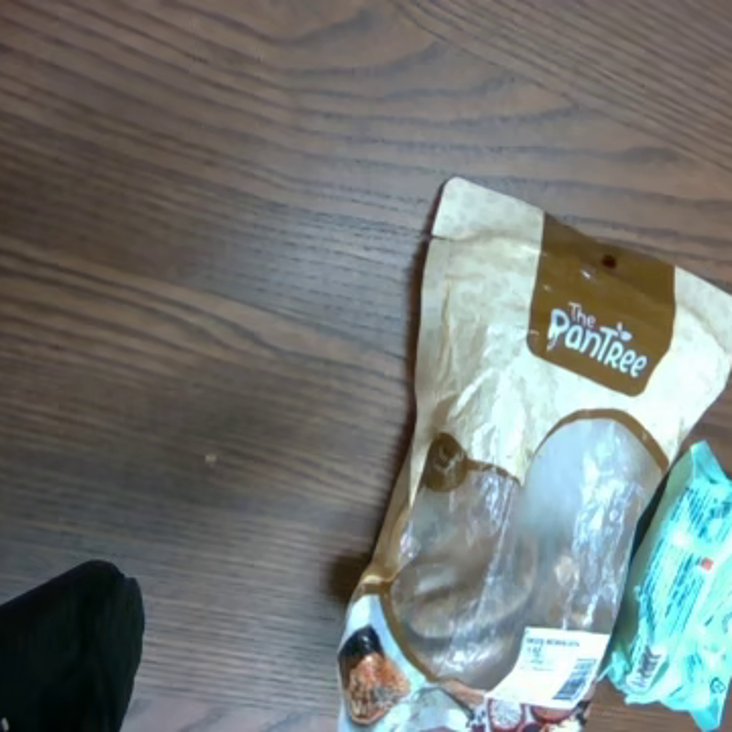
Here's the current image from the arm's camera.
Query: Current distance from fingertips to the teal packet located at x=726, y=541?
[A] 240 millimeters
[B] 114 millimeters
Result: [A] 240 millimeters
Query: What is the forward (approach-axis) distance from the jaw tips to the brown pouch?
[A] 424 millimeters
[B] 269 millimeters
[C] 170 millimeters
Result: [C] 170 millimeters
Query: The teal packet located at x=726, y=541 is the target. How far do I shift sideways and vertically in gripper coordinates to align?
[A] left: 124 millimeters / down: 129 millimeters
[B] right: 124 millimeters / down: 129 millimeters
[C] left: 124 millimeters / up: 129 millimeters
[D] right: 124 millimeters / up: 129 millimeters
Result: [B] right: 124 millimeters / down: 129 millimeters
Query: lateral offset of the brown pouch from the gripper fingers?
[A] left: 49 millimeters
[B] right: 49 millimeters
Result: [B] right: 49 millimeters
